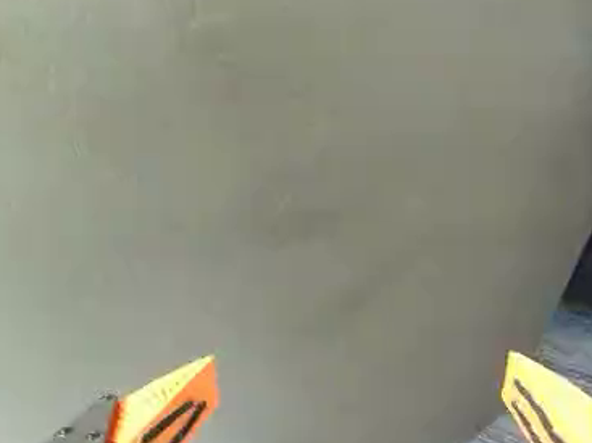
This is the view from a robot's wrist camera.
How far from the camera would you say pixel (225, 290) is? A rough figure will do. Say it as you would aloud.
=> Three hundred sixty-two millimetres.
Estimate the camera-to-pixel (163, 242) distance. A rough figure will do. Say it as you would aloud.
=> Three hundred sixteen millimetres.
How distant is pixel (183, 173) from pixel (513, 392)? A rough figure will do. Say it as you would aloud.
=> Two hundred fifty-four millimetres.
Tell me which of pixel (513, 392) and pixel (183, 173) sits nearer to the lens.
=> Pixel (513, 392).
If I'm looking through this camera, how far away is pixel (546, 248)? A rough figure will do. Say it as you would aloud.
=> Six hundred twenty-four millimetres.
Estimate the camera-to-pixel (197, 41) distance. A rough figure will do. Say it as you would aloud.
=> Two hundred sixty-eight millimetres.
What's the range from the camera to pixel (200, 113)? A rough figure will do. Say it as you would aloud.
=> Two hundred eighty-six millimetres.
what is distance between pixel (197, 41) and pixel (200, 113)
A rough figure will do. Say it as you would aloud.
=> Forty-three millimetres.
